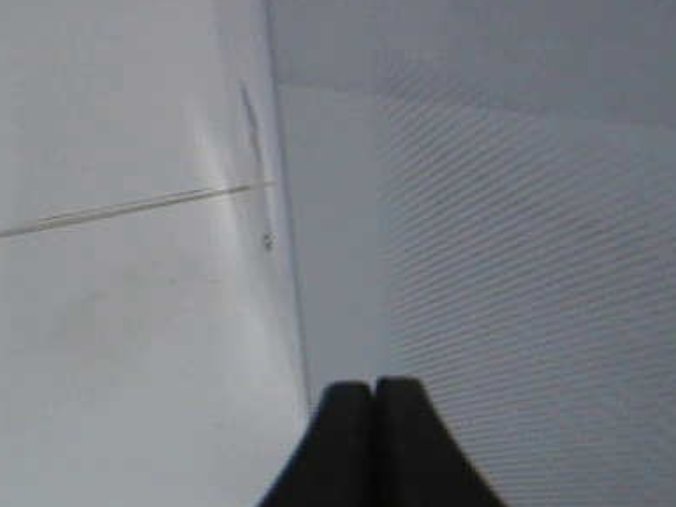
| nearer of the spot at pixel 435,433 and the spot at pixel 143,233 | spot at pixel 435,433 |
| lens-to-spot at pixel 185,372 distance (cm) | 42.3 |
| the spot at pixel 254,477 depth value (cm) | 36.8 |
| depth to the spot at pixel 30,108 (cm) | 63.9 |
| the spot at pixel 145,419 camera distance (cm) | 40.0 |
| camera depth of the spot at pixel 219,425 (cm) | 39.4 |
